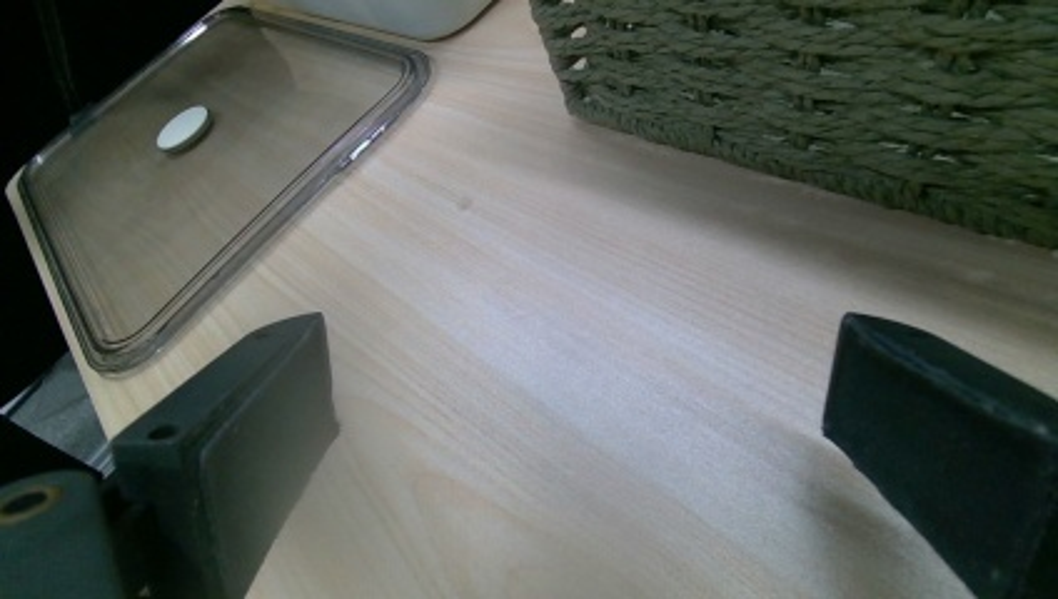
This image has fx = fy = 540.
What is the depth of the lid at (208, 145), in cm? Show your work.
True size ≈ 20.4 cm
Opposite edges: (60, 288), (328, 30)
Size in the image = √((328 − 60)² + (288 − 30)²) = 372 px
Distance = focal length × true size ÷ size in the image = 540 × 20.4 ÷ 372 = 29.6 cm
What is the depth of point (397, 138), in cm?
24.2
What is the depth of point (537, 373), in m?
0.152
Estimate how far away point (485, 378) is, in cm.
15.7
